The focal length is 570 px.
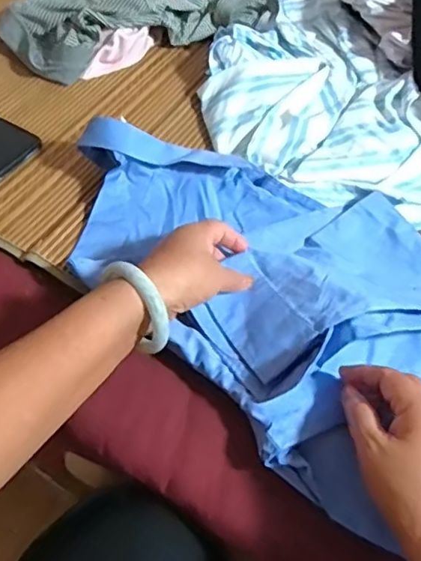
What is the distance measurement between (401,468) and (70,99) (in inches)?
21.11

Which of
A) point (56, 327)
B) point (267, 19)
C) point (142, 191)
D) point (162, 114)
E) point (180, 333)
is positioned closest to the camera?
point (56, 327)

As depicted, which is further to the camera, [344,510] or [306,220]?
[306,220]

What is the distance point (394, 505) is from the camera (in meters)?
0.39

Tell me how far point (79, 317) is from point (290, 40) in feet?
1.83

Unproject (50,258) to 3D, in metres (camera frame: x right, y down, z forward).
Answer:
(-0.153, -0.021, 0.541)

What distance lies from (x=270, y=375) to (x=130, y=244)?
0.631ft

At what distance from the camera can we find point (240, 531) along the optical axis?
1.538 ft

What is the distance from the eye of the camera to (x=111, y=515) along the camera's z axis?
48.9 centimetres

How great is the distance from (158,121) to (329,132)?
202 millimetres

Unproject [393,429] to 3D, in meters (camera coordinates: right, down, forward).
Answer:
(0.126, 0.102, 0.412)

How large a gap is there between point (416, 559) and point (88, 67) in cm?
61.9

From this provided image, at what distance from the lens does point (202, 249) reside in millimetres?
473

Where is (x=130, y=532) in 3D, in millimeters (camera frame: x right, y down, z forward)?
(-64, 200, 476)

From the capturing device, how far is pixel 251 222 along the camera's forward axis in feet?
1.95

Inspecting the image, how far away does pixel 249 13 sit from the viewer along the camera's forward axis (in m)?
0.77

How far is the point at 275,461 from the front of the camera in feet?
1.47

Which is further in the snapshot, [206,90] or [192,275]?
[206,90]

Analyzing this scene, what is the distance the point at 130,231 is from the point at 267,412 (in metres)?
0.22

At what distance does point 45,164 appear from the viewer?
0.62 meters

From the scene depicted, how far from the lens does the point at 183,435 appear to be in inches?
19.33

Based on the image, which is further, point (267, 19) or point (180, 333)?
point (267, 19)

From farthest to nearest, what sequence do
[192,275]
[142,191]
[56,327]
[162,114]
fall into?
[162,114]
[142,191]
[192,275]
[56,327]
